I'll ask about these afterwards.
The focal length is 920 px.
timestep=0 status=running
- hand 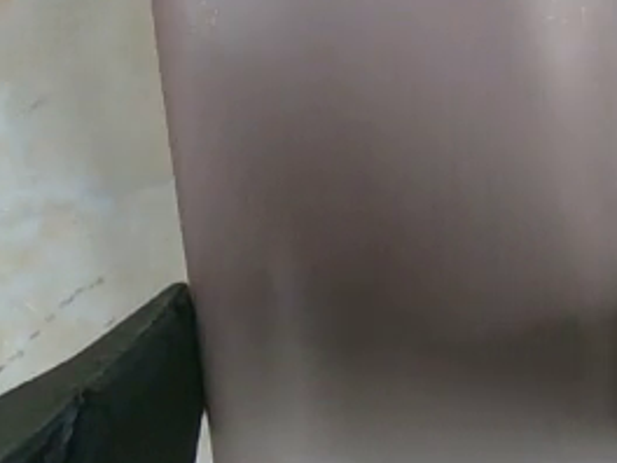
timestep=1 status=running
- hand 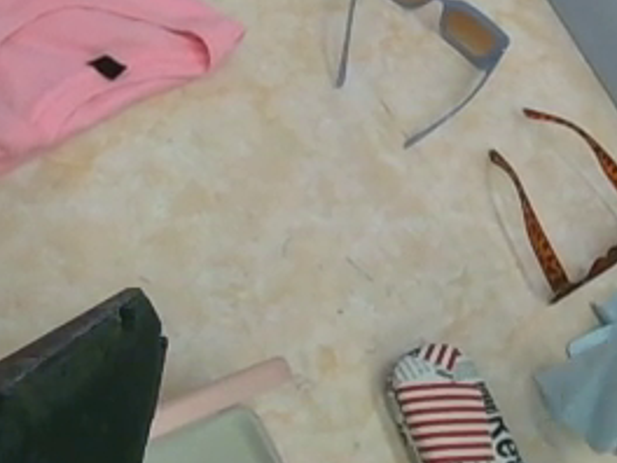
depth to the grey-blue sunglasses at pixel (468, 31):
807 mm
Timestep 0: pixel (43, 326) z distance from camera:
262 mm
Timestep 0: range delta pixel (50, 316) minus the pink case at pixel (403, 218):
129 mm
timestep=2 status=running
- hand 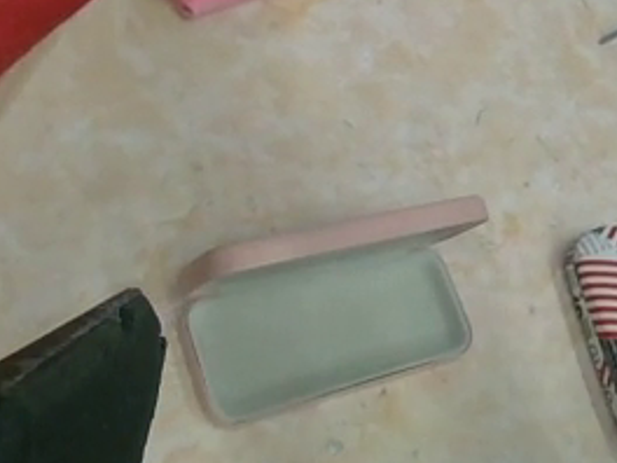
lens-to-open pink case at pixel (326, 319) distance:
523 mm
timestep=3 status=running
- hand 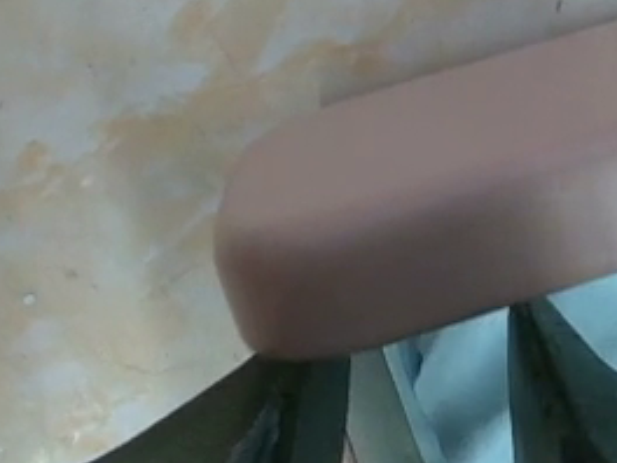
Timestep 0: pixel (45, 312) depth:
262 mm
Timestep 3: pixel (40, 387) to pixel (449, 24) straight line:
102 mm
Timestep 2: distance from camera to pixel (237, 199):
538 mm
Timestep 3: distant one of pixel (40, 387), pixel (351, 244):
Pixel (40, 387)
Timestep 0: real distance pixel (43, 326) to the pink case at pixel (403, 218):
157 mm
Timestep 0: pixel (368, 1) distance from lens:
127 mm
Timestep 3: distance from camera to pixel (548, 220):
87 mm
